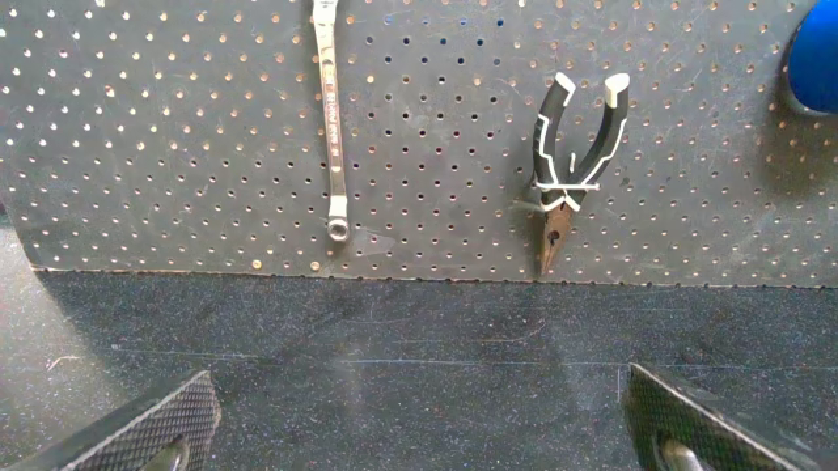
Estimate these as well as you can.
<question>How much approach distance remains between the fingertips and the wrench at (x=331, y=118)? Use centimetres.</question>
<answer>23.9 cm.</answer>
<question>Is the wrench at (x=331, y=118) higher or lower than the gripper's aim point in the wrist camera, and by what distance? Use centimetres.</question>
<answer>Up: 1.4 cm.</answer>
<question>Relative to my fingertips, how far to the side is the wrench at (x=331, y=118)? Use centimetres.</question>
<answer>Left: 7.2 cm.</answer>
